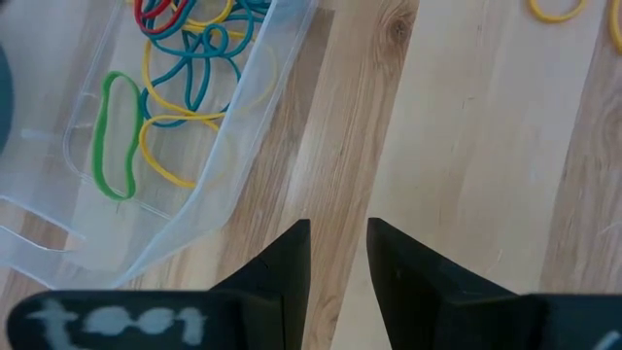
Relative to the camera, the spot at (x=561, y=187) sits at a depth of 6.1 inches.
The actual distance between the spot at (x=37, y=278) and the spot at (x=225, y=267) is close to 5.0 inches.
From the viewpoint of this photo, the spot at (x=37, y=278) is 7.8 inches away.
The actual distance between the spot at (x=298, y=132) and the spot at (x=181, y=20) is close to 3.6 inches.
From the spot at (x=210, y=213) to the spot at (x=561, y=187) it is 7.3 inches.
